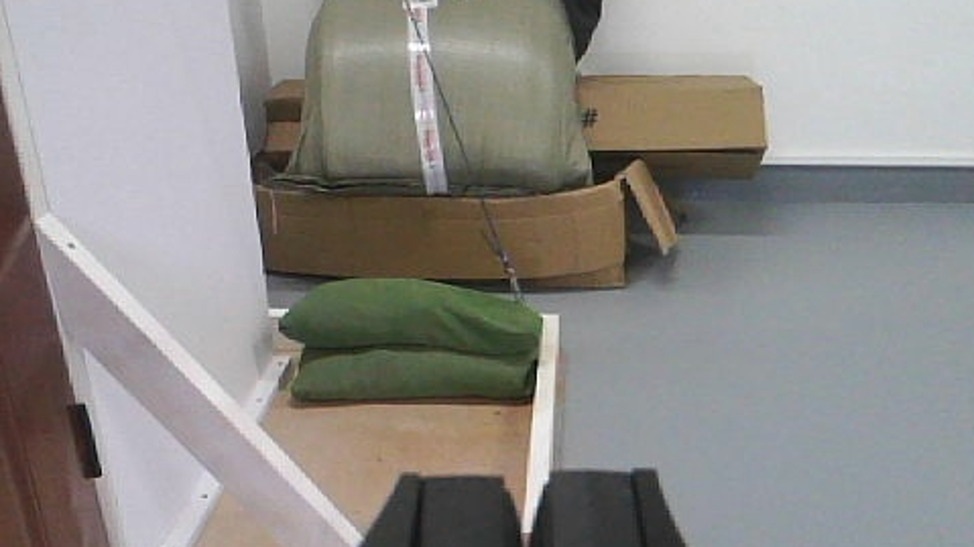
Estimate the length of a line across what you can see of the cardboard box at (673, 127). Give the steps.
True span ≈ 23.7 cm
Endpoints: (673, 76), (673, 173)
Span in the image = 173 - 76 = 97 px
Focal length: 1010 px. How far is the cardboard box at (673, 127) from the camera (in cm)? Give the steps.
Depth = focal length * true span / span in the image = 1010 * 23.7 / 97 = 246.8 cm
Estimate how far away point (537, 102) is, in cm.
206.5
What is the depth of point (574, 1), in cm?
228.7
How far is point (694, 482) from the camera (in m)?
1.59
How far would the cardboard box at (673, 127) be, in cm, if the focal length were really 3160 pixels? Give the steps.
Depth = focal length * true span / span in the image = 3160 * 23.7 / 97 = 772.1 cm
